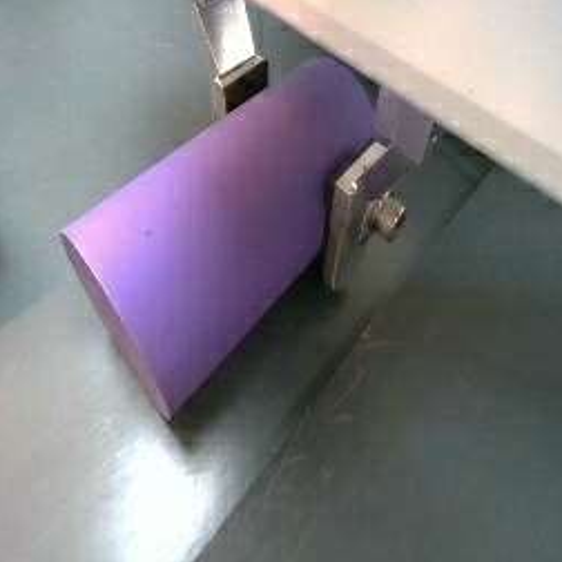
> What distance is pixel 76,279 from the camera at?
I'd estimate 134 mm.
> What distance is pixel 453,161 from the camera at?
I'd estimate 193 mm.
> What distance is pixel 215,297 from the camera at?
I'd estimate 105 mm.
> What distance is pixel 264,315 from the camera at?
I'd estimate 138 mm.
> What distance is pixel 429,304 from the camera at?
I'd estimate 123 mm.
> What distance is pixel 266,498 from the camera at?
I'd estimate 95 mm.
